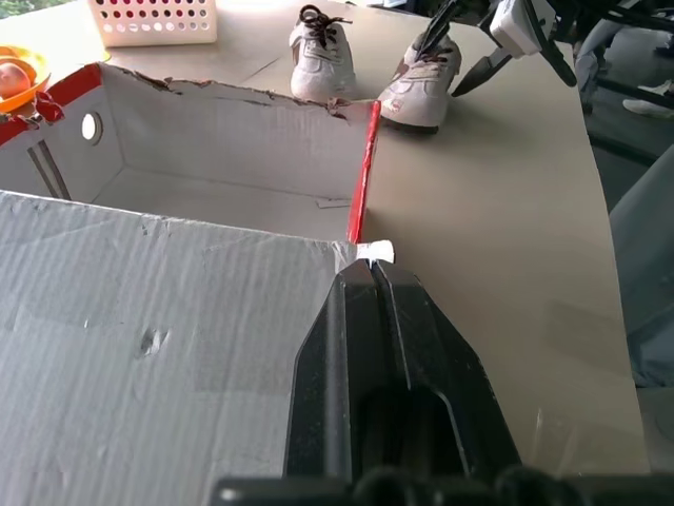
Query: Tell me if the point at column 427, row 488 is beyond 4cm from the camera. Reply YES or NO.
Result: YES
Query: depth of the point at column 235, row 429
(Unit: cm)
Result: Close to 9.1cm.
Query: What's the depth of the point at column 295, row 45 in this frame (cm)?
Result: Estimated at 40.4cm.
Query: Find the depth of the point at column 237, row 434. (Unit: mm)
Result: About 91mm.
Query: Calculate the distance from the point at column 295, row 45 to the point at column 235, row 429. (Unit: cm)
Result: 39.6cm or so.
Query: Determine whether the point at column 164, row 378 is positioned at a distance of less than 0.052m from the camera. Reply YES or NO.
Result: NO
